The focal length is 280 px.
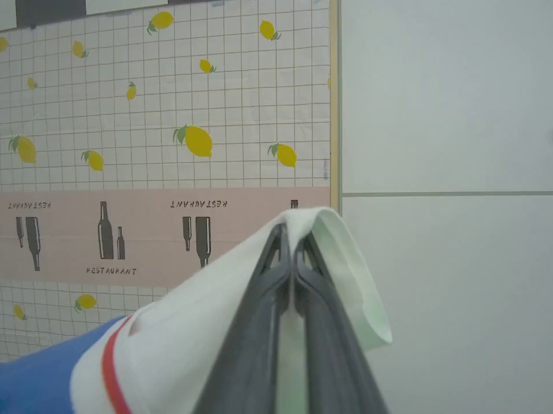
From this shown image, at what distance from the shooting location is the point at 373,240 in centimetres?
94.3

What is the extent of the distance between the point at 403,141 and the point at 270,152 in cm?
44.6

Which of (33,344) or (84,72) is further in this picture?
(33,344)

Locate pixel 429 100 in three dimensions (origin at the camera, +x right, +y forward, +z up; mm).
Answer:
(487, 884, 338)

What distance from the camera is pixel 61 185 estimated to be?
0.89 m

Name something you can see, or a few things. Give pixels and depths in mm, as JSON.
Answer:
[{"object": "lemon-print wall sheet", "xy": [143, 115], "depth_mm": 835}]

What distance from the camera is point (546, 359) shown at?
2.909 feet

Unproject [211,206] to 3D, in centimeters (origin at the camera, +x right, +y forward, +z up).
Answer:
(-18.8, 82.8, 0.3)

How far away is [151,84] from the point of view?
825mm

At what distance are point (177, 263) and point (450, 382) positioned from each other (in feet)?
3.23

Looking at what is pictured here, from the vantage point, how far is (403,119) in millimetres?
900

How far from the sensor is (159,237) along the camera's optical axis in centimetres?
85.8

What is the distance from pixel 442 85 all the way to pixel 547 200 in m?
0.50

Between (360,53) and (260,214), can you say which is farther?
(360,53)

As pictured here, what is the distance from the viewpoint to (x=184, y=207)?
2.756ft

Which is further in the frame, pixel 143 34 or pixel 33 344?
pixel 33 344

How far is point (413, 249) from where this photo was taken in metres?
0.93

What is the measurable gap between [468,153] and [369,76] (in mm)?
400
